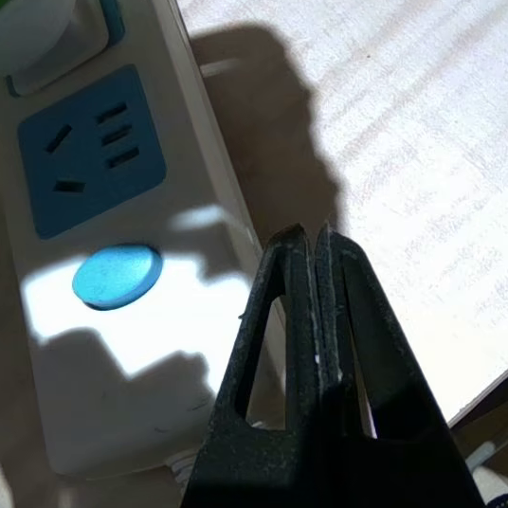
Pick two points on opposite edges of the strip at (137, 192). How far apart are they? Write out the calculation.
True size ≈ 5.7 cm
Opposite edges: (6, 216), (235, 175)
Size in pixels = √((235 - 6)² + (216 - 175)²) = 233 px
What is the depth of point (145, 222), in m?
0.14
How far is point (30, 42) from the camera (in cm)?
13.8
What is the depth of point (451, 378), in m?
0.14
